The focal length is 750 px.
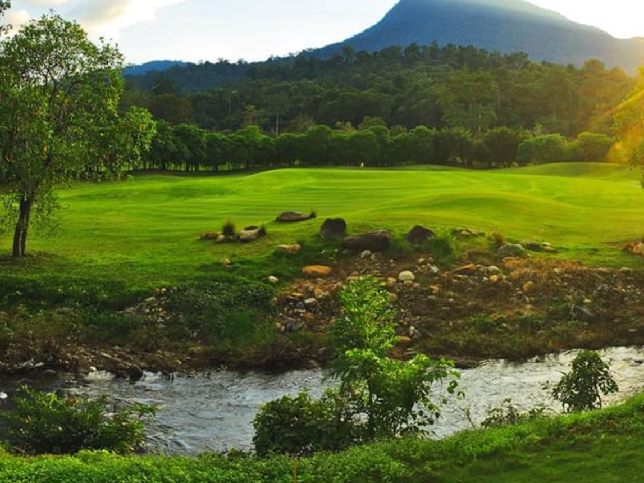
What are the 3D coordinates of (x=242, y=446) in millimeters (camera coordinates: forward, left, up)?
(14657, 1520, -3960)

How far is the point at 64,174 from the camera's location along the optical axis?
28397 mm

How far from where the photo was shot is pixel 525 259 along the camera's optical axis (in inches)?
1124

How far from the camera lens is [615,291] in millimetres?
26035

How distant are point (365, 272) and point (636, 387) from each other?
1181 centimetres

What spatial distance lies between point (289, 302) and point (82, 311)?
6.59 meters

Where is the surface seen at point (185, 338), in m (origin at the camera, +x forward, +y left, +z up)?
(23.05, 4.13, -2.94)

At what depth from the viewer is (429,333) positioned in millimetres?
23105

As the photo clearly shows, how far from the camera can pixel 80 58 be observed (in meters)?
28.6

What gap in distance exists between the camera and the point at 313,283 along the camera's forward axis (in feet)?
87.1

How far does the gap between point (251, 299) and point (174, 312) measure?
2.48m

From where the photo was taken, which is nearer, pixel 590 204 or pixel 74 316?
pixel 74 316

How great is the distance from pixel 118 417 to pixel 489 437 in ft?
22.2

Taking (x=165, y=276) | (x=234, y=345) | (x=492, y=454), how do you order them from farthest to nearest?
(x=165, y=276), (x=234, y=345), (x=492, y=454)

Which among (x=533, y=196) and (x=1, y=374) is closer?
(x=1, y=374)

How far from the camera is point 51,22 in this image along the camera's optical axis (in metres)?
28.0

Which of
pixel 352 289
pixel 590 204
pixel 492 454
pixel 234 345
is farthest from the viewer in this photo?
pixel 590 204

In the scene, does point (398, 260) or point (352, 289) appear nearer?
point (352, 289)

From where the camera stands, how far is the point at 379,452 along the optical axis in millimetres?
10648

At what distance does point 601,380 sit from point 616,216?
27.6 metres

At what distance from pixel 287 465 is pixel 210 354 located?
11.9 m

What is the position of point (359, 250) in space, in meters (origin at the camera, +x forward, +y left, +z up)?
(29.19, -1.48, -0.36)

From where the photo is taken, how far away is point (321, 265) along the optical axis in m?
28.1
